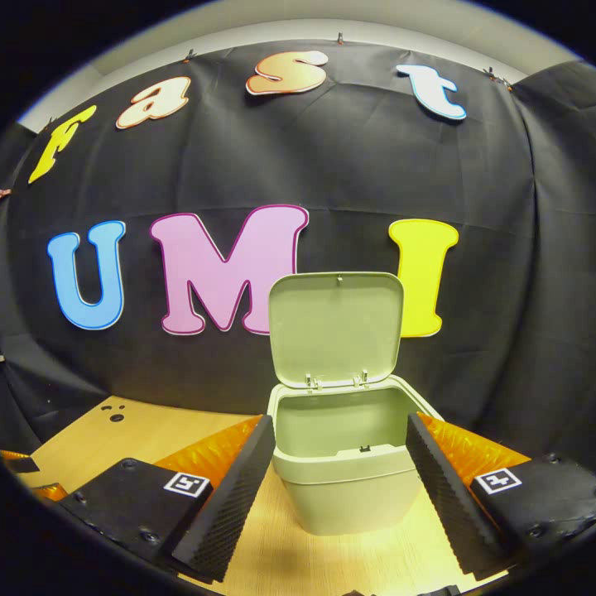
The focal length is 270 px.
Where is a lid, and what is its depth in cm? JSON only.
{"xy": [334, 313], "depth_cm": 35.5}
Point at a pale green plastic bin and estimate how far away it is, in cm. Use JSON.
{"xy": [342, 404], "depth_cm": 41.0}
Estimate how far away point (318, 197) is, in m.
0.49
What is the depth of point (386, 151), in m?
0.47
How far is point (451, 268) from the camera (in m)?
0.56
